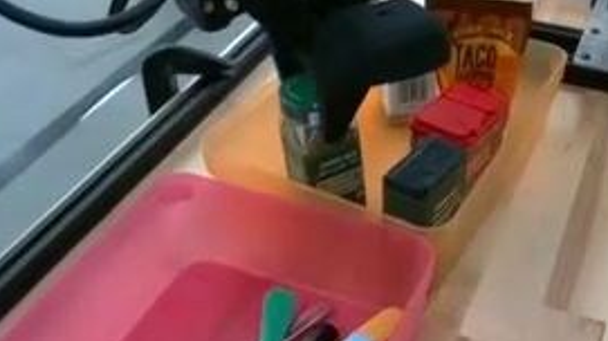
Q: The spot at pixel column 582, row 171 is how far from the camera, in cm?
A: 56.0 cm.
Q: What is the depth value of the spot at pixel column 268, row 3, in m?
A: 0.409 m.
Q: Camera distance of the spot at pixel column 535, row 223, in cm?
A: 51.9 cm.
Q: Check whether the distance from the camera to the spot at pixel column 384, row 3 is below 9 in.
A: Nope.
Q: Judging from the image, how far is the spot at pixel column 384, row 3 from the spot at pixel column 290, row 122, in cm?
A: 11.0 cm.
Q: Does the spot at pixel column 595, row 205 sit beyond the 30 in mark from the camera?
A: Nope.
